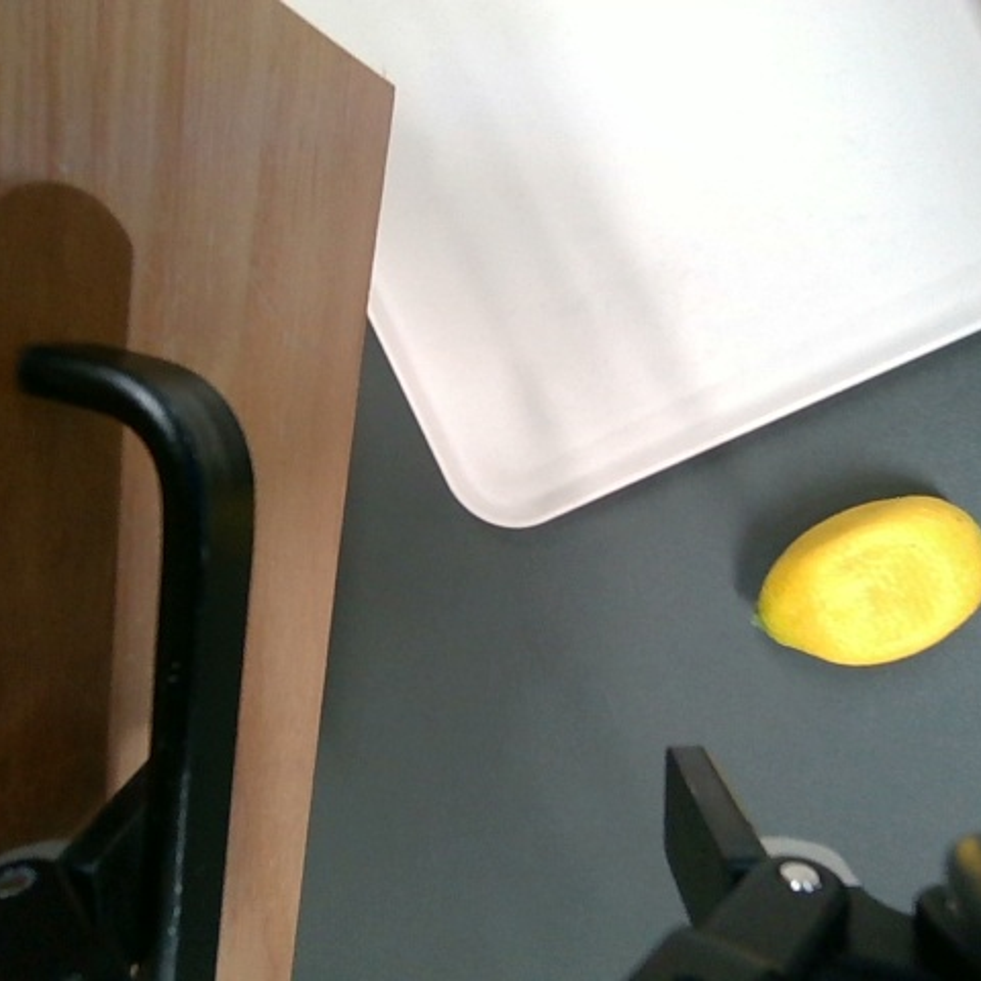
Seen from the camera, the lemon at pixel (875, 581) lies at a depth of 11.2 inches.
To reach the lemon at pixel (875, 581), the hand has to go right.
